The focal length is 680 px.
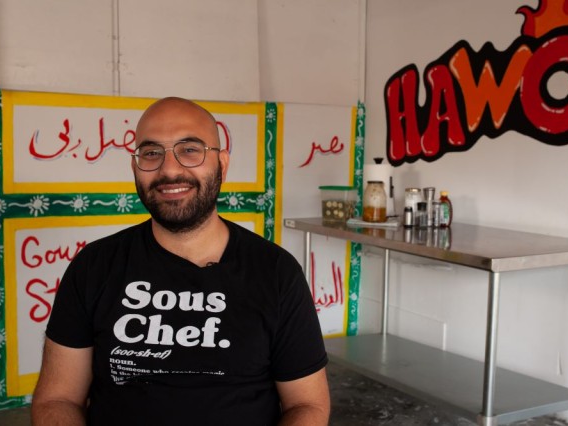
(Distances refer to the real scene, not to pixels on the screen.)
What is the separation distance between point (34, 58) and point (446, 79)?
1845 millimetres

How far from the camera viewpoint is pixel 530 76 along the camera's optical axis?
2.77 m

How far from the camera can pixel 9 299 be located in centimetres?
296

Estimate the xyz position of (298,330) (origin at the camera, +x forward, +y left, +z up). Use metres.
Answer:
(1.51, -0.03, -0.26)

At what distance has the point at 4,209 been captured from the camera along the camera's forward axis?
290cm

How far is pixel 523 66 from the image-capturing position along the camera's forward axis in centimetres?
281

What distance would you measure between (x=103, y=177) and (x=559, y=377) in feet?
6.95

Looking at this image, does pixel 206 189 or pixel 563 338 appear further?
pixel 563 338

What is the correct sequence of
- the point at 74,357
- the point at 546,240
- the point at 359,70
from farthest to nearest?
the point at 359,70, the point at 546,240, the point at 74,357

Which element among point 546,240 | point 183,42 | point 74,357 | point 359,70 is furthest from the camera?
point 359,70

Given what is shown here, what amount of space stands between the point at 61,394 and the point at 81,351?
99 mm

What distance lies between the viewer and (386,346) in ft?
10.9

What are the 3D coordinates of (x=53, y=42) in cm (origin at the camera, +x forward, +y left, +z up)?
(294, 99, 73)

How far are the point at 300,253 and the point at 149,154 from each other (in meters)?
2.20

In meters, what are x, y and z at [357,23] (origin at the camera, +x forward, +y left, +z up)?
(3.78, -0.41, 1.05)

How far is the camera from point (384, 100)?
366 cm

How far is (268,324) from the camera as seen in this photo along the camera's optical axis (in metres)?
1.49

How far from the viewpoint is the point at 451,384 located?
2663 mm

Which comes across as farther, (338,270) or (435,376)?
(338,270)

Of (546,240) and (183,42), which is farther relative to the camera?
(183,42)

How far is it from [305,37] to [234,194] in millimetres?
937

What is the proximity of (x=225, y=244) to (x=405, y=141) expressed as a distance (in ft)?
6.89

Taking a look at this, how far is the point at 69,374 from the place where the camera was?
1.51 meters
